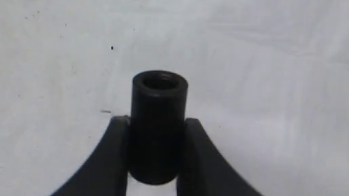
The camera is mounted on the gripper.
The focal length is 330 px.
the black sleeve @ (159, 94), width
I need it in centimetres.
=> 1.7 centimetres
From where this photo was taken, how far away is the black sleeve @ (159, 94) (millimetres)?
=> 102 millimetres
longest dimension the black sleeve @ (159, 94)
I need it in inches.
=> 1.5 inches
